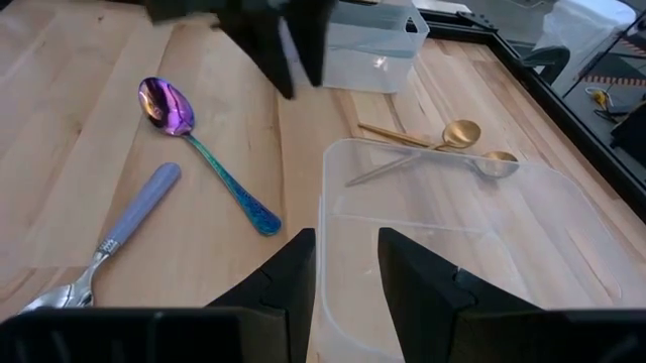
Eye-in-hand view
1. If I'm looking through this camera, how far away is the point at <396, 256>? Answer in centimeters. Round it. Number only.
9
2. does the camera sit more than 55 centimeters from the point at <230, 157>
no
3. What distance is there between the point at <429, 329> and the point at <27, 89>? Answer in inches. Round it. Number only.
17
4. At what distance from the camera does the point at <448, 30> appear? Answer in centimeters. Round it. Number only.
57
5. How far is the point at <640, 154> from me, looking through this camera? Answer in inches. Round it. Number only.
75
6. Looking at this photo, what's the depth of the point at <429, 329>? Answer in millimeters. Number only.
72
